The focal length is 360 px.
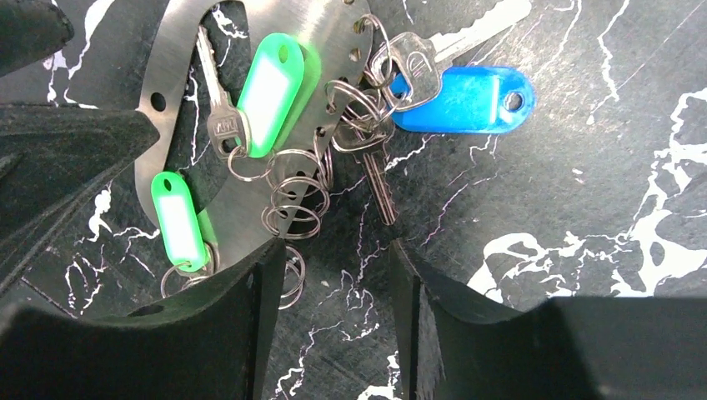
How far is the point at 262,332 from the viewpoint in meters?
0.102

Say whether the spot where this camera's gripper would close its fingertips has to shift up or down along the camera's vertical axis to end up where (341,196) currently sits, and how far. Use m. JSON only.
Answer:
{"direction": "up", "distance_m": 0.021}

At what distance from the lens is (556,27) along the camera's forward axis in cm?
11.3

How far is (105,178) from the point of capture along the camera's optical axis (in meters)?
0.110

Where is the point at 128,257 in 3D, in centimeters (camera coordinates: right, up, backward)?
(-12.0, -2.9, -19.1)

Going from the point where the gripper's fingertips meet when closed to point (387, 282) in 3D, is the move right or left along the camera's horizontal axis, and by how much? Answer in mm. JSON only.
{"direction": "right", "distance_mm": 22}

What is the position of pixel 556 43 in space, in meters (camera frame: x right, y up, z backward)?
(0.065, 0.051, -0.115)

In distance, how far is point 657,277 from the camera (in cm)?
13.3

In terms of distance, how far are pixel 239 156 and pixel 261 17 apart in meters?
0.053

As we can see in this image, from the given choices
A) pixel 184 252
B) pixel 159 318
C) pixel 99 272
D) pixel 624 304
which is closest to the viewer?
pixel 624 304

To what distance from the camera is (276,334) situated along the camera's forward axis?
18.5 centimetres

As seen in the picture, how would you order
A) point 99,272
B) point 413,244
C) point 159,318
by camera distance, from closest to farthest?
1. point 159,318
2. point 413,244
3. point 99,272

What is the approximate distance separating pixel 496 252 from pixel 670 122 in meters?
0.070

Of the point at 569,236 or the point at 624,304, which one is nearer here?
the point at 624,304

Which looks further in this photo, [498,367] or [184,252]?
[184,252]

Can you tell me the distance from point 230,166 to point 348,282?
0.072 m

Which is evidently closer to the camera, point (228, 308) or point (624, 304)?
point (624, 304)

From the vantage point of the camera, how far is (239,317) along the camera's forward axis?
0.083 meters

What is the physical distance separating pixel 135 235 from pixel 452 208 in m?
0.157

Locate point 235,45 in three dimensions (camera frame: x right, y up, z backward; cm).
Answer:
(-4.6, 6.1, -13.9)

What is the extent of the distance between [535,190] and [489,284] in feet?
0.142

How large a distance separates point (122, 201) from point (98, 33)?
0.076 m

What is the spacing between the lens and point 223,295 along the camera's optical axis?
8.7cm

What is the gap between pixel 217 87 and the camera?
0.462 feet

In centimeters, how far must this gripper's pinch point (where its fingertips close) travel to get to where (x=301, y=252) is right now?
2.2

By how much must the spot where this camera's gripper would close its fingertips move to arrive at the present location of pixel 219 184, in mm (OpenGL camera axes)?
(-52, 26, -12)

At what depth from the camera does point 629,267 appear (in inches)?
5.26
